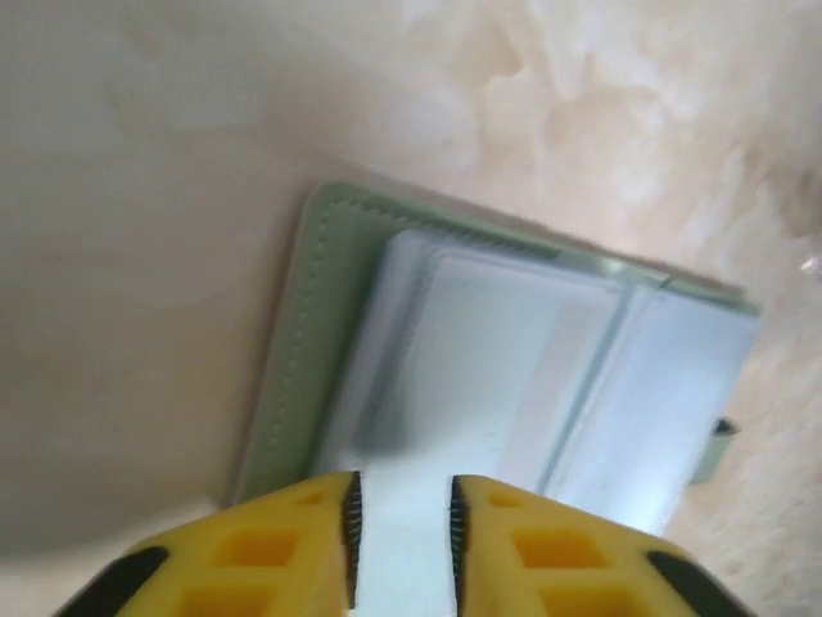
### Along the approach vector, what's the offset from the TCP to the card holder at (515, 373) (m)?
0.02 meters

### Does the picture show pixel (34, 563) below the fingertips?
yes

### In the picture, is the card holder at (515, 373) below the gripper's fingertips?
no

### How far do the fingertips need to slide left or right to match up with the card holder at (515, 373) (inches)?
right 1 inch

